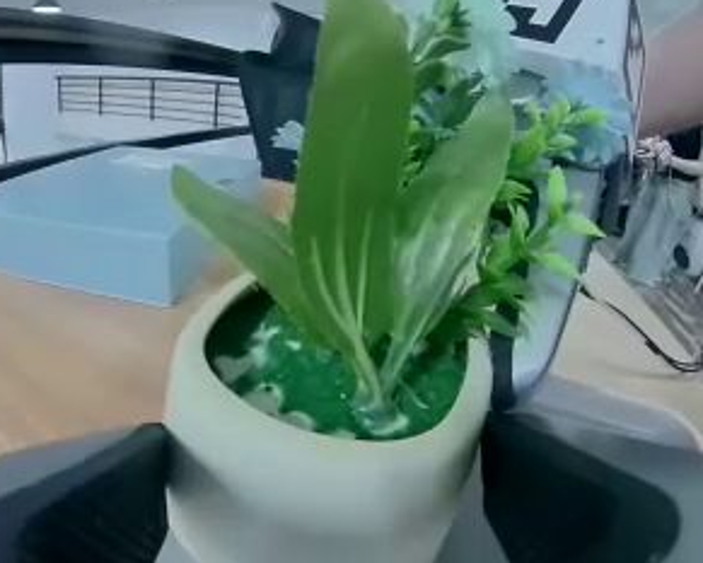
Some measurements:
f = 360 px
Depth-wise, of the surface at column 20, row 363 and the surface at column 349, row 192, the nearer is the surface at column 349, row 192.
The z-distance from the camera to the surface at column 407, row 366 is 87 millimeters.
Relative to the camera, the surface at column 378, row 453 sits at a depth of 66 millimeters.
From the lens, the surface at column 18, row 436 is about 131 millimeters away.
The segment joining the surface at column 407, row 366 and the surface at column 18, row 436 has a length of 187 millimeters.
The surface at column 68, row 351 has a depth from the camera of 189 millimeters.
